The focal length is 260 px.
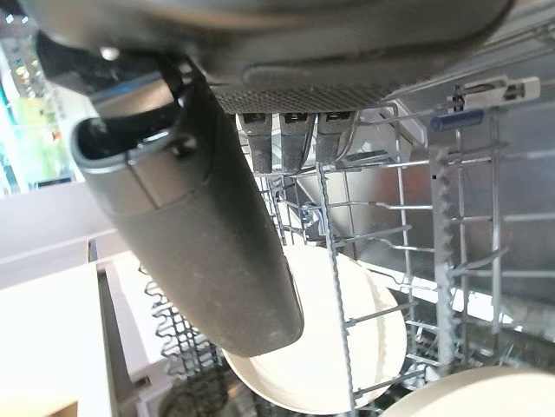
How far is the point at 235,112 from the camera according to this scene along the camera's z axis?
0.088m

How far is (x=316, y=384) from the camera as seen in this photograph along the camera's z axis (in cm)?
28.1

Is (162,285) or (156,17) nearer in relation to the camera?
(156,17)

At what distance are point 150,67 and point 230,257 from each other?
0.043m

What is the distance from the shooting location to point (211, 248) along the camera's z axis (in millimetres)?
64

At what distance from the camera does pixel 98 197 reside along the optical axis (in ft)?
0.197

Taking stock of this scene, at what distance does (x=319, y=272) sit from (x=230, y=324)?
0.738 ft

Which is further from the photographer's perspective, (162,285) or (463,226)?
(463,226)

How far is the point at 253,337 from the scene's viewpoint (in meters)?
0.083

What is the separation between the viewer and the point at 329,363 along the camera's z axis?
0.912 ft

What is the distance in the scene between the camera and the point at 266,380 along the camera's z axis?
29.7 cm

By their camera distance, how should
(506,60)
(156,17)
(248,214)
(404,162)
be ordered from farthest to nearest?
1. (404,162)
2. (506,60)
3. (248,214)
4. (156,17)

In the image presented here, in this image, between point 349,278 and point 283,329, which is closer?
point 283,329

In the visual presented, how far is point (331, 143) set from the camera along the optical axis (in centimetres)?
13.2

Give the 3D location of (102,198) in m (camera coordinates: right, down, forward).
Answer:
(-0.039, -0.004, 0.059)

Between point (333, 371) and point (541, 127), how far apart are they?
270 mm

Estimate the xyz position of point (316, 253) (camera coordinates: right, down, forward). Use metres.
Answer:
(0.044, 0.040, 0.289)

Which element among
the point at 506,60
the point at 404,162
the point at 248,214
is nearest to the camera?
the point at 248,214

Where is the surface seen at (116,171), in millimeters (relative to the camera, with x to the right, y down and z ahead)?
(-32, -9, 52)

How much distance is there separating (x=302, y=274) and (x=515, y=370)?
19.3cm

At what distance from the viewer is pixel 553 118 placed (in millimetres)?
166

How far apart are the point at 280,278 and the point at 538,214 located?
0.214 m
